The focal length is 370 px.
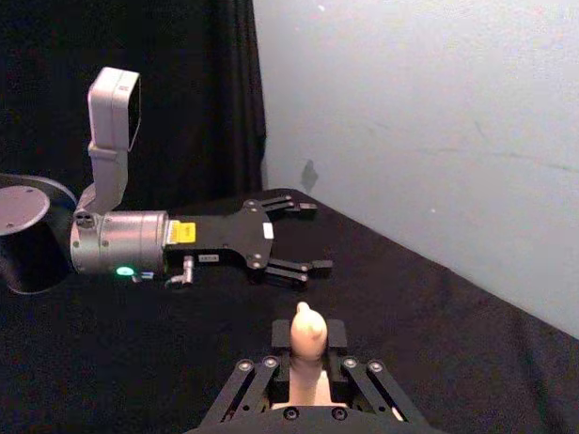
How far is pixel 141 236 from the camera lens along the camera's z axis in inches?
12.33

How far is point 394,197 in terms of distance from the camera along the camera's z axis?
60.0cm

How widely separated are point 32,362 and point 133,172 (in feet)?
2.024

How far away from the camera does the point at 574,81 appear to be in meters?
0.351

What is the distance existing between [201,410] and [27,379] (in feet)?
0.581

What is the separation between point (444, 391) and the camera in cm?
33.5

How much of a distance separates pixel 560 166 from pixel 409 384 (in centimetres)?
27.0

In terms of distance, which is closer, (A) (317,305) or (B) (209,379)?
(B) (209,379)

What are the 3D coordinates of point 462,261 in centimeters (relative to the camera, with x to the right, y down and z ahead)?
(23.9, 6.2, 50.9)

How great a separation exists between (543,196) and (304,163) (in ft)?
1.638

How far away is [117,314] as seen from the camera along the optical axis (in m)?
0.447

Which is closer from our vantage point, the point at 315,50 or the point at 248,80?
the point at 315,50

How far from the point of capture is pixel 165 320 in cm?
43.7

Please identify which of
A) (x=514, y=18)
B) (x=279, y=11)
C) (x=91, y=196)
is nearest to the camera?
(x=91, y=196)

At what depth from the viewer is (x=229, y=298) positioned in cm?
48.2

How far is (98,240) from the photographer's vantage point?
0.303 metres

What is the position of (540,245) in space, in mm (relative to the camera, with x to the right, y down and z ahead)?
(282, 32, 412)

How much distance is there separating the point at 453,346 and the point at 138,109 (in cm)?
37.2

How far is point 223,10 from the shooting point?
857 millimetres

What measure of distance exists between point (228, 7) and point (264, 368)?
2.966 ft

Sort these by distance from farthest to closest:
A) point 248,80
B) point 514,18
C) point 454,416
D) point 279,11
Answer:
point 248,80
point 279,11
point 514,18
point 454,416

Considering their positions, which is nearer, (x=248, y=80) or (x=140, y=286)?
(x=140, y=286)

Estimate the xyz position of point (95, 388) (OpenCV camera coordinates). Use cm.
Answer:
(-18.0, 15.9, 34.1)
